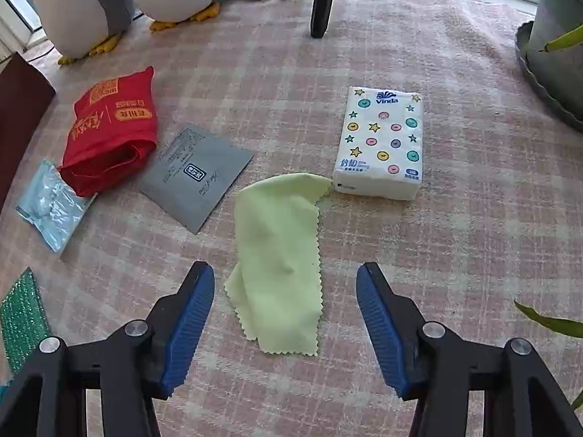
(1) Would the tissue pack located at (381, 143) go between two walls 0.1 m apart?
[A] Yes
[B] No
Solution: [A] Yes
